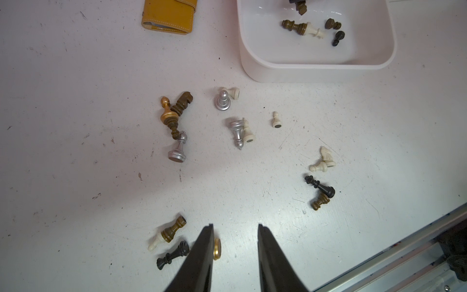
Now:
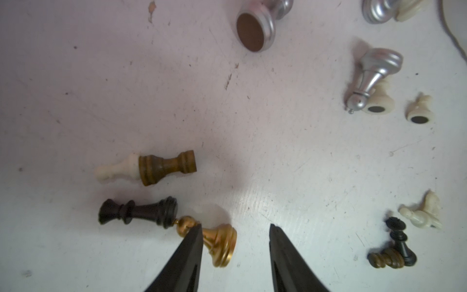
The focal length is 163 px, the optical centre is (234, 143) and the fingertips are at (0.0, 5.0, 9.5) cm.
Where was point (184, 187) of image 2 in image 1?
[186, 233]
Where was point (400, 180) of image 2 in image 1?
[297, 155]
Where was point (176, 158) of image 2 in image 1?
[175, 223]
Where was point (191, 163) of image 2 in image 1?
[182, 221]
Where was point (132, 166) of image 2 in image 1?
[160, 237]
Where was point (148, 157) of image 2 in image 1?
[164, 230]
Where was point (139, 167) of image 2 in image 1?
[163, 237]
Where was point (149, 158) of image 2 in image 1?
[164, 230]
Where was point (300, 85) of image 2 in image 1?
[211, 156]
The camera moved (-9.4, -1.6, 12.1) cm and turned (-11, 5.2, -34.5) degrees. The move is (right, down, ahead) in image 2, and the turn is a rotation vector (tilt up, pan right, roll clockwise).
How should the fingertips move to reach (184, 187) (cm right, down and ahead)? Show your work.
Same point in image 1: (186, 233)
Lens distortion: small, but non-square pixels can throw off triangulation
Depth ≈ 11.3 cm
Right of the camera ≈ -3.4 cm
Down from the camera ≈ 2.8 cm
Offset = (right, down, depth) − fingertips = (-3.4, 2.8, 11.3) − (0.0, 5.0, 9.5) = (-3.4, -2.2, 1.8) cm
Is that point where the fingertips would close? no
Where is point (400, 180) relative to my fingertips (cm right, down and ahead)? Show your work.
Same point in image 1: (297, 155)
Lens distortion: small
Without the rotation = (297, 155) rotated by (11, -5.2, 34.5) degrees = (272, 154)
Shift in x = 272 − 400 = -128 px
Pixels from centre = 272 − 234 = 38 px
Depth = (focal length × move right − pixels from centre × move ahead) / shift = (163 × (-9.4) − 38 × 12.1) / (-128) = (-1532.2 − 459.8) / (-128) = -1992 / (-128) = 15.6 cm
Right of the camera ≈ 15.9 cm
Down from the camera ≈ 3.3 cm
Offset = (right, down, depth) − fingertips = (15.9, 3.3, 15.6) − (0.0, 5.0, 9.5) = (15.9, -1.7, 6.1) cm
Is that point where the fingertips would close? no
